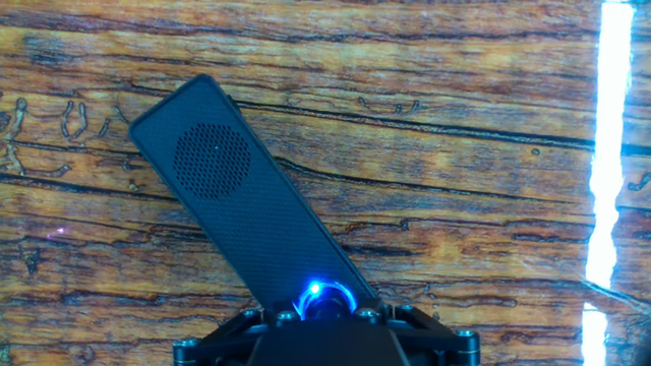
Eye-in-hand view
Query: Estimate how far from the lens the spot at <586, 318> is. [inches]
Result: ~13.7 inches.
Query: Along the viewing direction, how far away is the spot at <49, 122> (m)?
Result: ~0.320 meters.
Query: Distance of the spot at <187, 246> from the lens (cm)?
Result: ~33.2 centimeters.
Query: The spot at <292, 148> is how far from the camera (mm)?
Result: ~328 millimeters.
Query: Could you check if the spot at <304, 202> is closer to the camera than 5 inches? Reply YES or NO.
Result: NO.
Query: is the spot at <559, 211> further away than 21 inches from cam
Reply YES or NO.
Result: NO.
